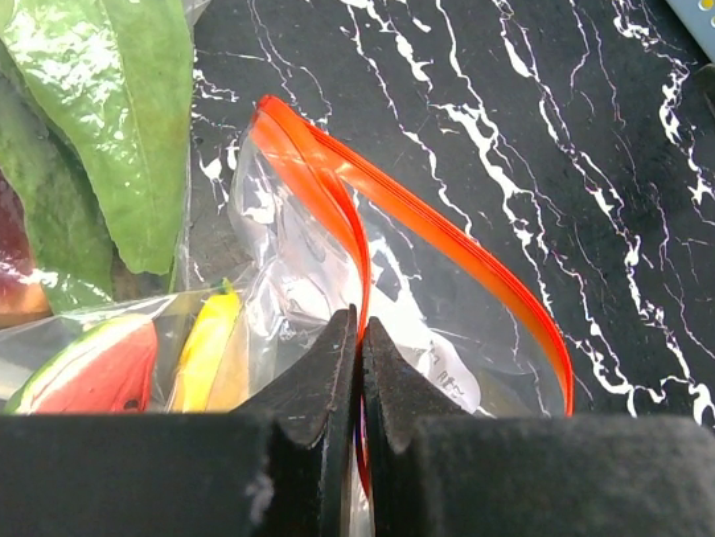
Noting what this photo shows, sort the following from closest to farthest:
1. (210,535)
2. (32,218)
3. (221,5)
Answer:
(210,535)
(32,218)
(221,5)

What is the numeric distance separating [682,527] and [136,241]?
0.580 feet

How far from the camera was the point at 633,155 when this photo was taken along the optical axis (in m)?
0.329

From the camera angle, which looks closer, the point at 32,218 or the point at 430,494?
the point at 430,494

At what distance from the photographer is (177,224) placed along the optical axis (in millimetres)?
189

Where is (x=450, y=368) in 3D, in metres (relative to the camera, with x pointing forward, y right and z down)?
(0.261, 0.047, 0.050)

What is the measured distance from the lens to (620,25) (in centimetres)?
34.4

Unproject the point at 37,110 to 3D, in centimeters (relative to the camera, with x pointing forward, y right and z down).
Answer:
(15.7, -9.7, -4.8)

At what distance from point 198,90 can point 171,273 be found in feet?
0.302

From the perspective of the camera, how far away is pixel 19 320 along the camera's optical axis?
0.583ft

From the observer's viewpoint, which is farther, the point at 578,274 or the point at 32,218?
the point at 578,274

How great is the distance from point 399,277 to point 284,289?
68 mm

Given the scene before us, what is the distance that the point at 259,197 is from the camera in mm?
238

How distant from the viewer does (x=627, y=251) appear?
315 mm

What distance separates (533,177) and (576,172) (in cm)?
3.4

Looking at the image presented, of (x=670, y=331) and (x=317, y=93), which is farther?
(x=670, y=331)

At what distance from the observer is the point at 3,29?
0.143 meters

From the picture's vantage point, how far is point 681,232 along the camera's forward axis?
0.333 metres

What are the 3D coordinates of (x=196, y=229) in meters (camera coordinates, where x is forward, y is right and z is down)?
(0.230, -0.071, -0.017)

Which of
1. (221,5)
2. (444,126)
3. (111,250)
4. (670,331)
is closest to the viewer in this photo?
(111,250)

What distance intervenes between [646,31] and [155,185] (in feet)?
1.150

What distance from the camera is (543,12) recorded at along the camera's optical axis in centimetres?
32.1

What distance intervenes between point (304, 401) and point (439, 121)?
9.02 inches
